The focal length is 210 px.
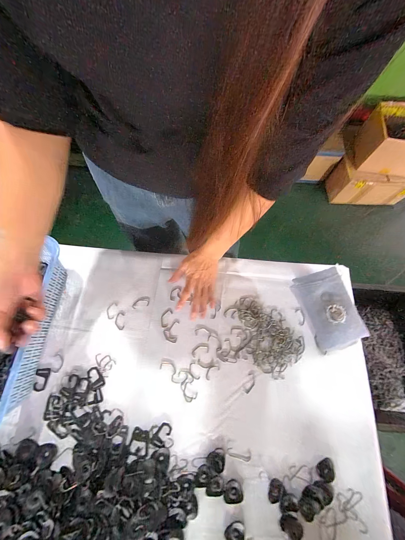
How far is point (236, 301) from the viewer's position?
49.2 centimetres

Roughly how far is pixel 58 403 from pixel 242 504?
385 millimetres

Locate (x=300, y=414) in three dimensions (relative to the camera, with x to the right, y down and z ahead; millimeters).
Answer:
(197, 291, 425)

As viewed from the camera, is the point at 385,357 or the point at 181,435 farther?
the point at 385,357

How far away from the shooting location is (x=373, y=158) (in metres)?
1.05

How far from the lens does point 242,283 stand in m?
0.51

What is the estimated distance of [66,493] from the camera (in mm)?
350

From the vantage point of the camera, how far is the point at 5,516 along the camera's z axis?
1.108 ft

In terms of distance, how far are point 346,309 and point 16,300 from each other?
598 millimetres

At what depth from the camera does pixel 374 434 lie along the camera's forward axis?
16.48 inches

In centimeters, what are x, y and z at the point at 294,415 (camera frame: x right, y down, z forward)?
(18.5, 29.1, 42.3)

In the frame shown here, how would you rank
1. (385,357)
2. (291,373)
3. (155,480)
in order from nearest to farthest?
(155,480)
(291,373)
(385,357)

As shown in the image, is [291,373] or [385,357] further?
[385,357]

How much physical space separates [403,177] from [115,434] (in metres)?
1.58

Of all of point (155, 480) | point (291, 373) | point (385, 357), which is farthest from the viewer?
point (385, 357)

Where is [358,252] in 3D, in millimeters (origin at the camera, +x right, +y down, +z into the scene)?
(999, -110, 1350)

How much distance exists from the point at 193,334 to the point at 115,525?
32.2 centimetres

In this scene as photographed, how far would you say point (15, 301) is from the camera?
0.30 metres

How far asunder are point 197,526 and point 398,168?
1.54 meters

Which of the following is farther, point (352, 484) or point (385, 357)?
point (385, 357)

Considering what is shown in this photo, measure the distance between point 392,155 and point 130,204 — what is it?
128.7 cm

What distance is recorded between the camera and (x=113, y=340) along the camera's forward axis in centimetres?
45.5

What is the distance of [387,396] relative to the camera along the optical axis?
0.51m
